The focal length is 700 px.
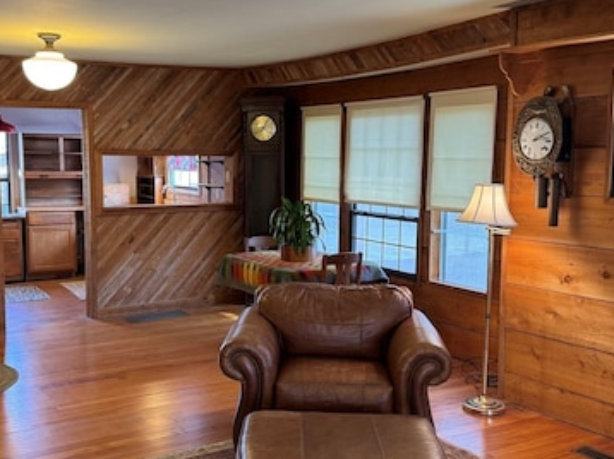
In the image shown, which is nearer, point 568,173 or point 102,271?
point 568,173

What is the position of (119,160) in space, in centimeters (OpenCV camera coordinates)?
(-247, -91, 908)

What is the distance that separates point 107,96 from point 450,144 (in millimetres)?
3345

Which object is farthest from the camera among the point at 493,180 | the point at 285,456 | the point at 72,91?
the point at 72,91

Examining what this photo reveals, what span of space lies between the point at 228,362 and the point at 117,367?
2166 mm

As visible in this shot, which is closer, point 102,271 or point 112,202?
point 102,271

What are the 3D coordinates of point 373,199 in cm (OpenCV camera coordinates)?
(59, -27, 646)

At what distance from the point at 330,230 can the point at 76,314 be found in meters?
2.74

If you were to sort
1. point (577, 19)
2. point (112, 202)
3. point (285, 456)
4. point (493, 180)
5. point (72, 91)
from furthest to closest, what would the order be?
1. point (112, 202)
2. point (72, 91)
3. point (493, 180)
4. point (577, 19)
5. point (285, 456)

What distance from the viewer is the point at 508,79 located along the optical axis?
462 cm

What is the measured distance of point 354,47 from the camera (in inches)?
230

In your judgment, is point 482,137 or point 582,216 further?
point 482,137

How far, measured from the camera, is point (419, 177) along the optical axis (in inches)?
234

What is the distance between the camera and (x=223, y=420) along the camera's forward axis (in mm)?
4245

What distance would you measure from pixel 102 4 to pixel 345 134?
10.3 ft

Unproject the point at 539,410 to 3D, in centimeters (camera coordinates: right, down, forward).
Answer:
(146, 114, 455)

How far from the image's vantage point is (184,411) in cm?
436

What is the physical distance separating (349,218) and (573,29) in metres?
3.19

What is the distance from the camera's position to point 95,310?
272 inches

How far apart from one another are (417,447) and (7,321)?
206 inches

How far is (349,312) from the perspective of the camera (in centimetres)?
392

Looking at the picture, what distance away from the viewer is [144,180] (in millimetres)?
9087

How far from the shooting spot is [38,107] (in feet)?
20.8
